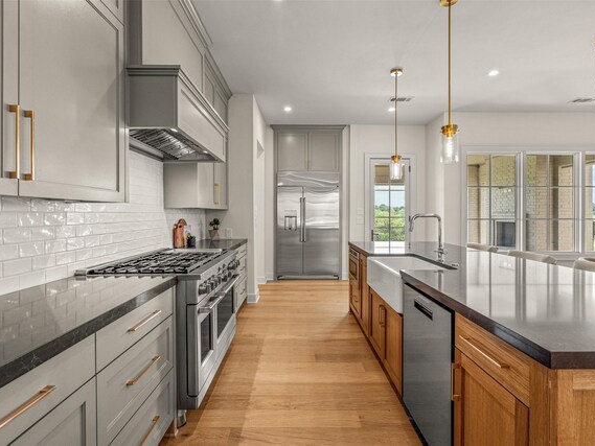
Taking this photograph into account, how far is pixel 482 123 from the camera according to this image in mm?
5679

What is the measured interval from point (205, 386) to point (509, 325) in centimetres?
177

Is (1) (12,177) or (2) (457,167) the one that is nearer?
(1) (12,177)

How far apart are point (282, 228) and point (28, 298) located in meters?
4.99

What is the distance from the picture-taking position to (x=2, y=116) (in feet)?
3.64

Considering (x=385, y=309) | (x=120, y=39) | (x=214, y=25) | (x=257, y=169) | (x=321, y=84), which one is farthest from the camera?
(x=257, y=169)

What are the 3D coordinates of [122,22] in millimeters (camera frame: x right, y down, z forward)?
(-913, -1050, 1894)

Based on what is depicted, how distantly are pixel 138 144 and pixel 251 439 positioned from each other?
1.97 metres

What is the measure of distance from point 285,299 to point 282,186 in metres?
2.13

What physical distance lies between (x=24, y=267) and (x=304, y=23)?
2679 mm

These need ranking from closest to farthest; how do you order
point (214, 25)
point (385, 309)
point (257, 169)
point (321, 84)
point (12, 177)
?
1. point (12, 177)
2. point (385, 309)
3. point (214, 25)
4. point (321, 84)
5. point (257, 169)

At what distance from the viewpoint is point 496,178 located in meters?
5.72

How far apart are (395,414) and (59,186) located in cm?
214

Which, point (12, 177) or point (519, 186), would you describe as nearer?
point (12, 177)

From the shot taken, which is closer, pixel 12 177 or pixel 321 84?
pixel 12 177

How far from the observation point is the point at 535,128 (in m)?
5.68

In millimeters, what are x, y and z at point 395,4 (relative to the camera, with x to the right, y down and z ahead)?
(752, -1672, 2766)

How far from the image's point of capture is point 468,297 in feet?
4.43

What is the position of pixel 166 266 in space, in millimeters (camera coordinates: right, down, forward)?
(-789, 265, 2185)

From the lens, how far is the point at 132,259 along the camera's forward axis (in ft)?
8.09

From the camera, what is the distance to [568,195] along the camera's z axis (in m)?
5.72

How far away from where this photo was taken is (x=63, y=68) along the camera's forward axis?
142 centimetres

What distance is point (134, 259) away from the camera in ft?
8.11
